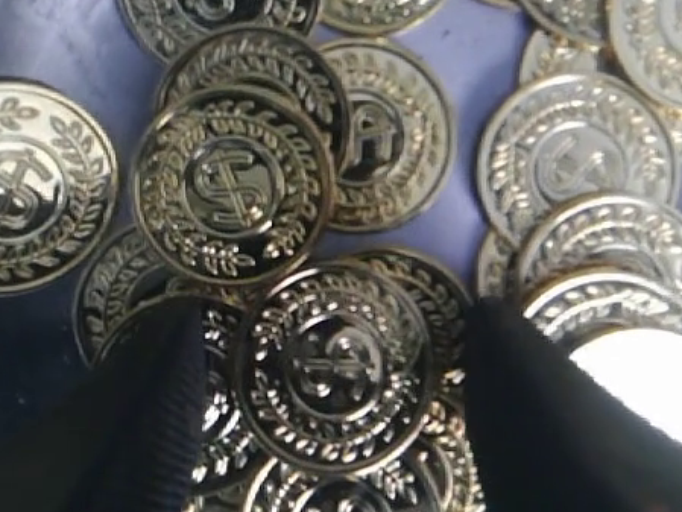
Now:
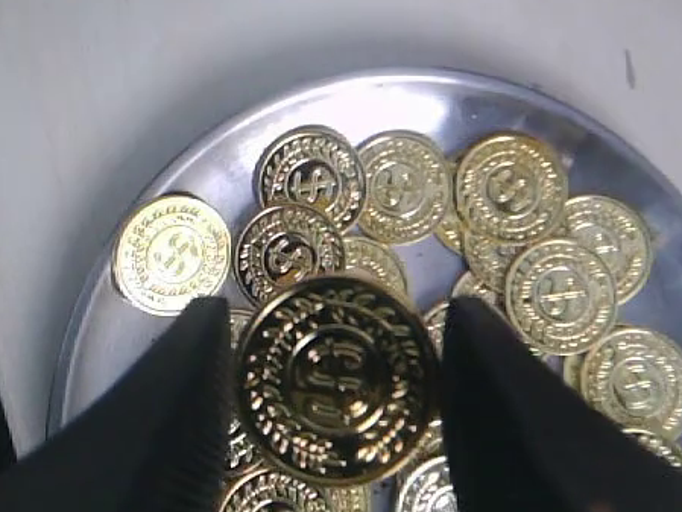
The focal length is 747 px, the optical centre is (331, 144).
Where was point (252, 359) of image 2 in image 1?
moved
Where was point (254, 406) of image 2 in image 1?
moved
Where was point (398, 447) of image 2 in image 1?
moved
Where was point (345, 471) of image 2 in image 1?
moved
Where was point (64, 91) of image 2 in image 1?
out of view
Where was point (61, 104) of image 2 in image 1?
out of view
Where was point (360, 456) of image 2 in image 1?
moved
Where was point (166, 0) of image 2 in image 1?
out of view
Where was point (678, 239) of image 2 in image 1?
out of view
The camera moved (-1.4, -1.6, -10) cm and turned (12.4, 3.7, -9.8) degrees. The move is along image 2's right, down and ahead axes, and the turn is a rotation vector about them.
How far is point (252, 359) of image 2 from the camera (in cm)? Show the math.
In image 1: it moved, so can't triangulate
Depth ≈ 12.1 cm
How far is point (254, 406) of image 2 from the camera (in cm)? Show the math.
In image 1: it moved, so can't triangulate
Depth ≈ 11.9 cm
